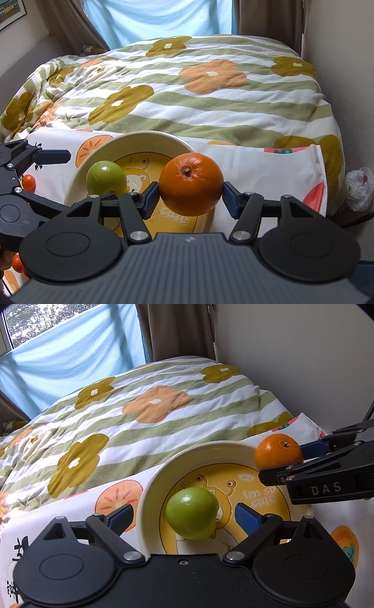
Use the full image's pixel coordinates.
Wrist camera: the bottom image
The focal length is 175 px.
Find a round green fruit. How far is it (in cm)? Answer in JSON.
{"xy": [192, 512], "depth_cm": 15.2}
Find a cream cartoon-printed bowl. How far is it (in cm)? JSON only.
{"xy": [149, 491], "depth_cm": 20.2}
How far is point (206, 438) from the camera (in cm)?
53.2
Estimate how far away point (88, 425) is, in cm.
68.3
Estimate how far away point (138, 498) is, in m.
0.234
